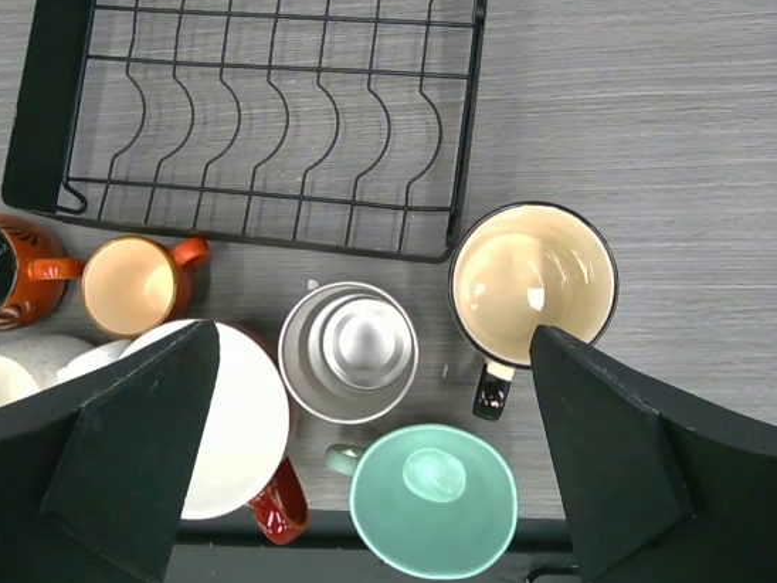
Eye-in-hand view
(1) Is the teal mug at <431, 498> more than 7 inches wide from edge to edge?
Solution: No.
(2) Which way must the white mug at <6, 372> move to reach the teal mug at <431, 498>, left or right?
Solution: Right.
(3) To head to the teal mug at <431, 498>, should the white mug at <6, 372> move down or up in the image?
Solution: Down.
